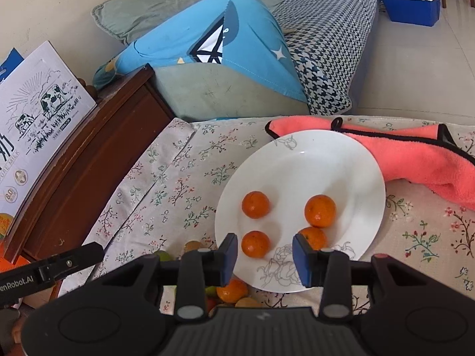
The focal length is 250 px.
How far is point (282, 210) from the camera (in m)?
0.29
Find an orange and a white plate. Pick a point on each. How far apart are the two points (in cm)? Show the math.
Orange: at (320, 209), depth ≈ 23.2 cm
White plate: at (307, 164), depth ≈ 30.8 cm
Gap in the image plane ≈ 4.9 cm
Depth gap = 30.8 - 23.2 = 7.6 cm
Total distance = √(gap in the image plane² + depth gap²) = √(4.9² + 7.6²) = 9.0 cm
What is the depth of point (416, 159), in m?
0.22
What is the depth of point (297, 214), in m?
0.28
